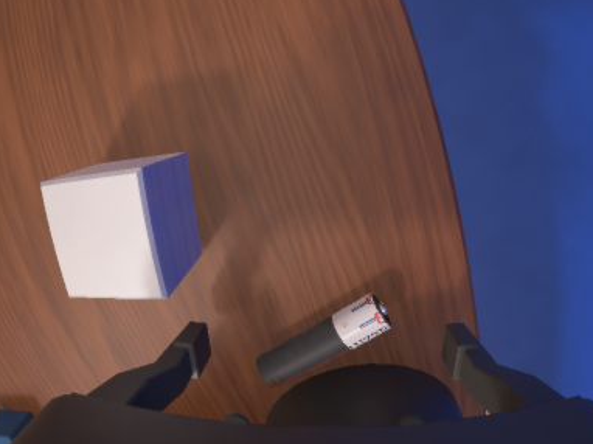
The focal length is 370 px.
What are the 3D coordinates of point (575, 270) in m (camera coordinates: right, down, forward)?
(0.389, 0.073, 0.410)

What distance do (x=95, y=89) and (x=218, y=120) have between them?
4.9cm

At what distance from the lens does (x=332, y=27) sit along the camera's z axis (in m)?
0.104

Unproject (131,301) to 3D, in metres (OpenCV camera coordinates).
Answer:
(-0.067, 0.032, 0.137)

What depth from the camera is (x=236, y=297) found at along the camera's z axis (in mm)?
133

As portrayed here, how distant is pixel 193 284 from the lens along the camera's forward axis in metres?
0.132

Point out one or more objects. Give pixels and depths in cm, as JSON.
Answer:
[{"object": "battery", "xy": [323, 342], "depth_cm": 12.1}, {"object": "cube", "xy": [124, 227], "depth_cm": 8.9}]

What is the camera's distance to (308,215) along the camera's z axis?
0.400 feet

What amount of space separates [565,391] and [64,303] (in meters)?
0.725

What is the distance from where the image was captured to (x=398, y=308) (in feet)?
0.427

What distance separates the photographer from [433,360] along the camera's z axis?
137mm

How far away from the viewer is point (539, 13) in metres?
0.313

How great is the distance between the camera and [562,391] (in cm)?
49.6

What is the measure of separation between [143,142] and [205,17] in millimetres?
47

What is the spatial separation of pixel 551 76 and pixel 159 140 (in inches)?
17.41
